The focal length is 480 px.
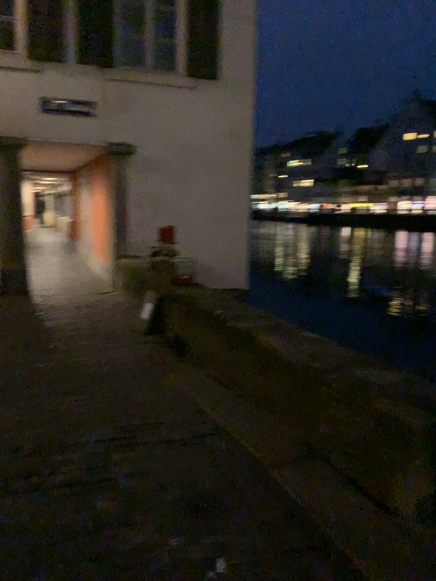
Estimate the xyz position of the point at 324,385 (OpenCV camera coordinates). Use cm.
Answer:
(59, 56, 262)

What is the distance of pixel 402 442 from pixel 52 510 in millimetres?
1573

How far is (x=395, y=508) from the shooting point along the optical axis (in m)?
2.10

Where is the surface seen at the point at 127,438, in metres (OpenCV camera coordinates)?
(-0.54, 0.93, 2.90)

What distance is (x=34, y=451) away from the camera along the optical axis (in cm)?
266

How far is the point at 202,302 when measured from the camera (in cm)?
449

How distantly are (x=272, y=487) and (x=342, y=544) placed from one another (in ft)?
1.69

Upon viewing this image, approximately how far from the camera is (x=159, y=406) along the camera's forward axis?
3.41 metres

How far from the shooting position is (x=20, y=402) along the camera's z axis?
3.32m

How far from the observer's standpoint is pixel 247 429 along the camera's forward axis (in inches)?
117

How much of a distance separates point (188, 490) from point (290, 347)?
111 cm

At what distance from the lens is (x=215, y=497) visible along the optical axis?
234 centimetres

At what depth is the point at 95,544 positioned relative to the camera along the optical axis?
6.33 ft

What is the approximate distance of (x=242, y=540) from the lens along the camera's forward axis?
2.03 m

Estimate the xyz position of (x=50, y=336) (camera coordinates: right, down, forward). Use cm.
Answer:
(-173, 54, 497)

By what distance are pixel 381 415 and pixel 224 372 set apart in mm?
1834

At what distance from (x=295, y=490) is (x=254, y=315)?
65.8 inches
